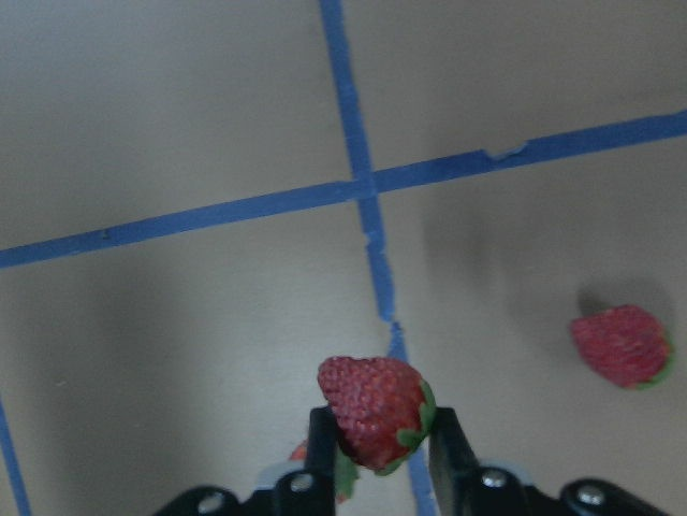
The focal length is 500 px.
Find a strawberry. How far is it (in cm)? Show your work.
Location: (620, 341)
Edge pixels: (611, 309), (637, 388)
Size in pixels = sqrt((637 - 611)^2 + (388 - 309)^2) = 83 px
Real size ≈ 3.1 cm
Distance = focal length * real size / size in pixels = 500 * 3.1 / 83 = 18.7 cm
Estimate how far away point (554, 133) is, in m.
0.205
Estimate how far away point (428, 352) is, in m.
0.227
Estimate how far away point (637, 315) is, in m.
0.188
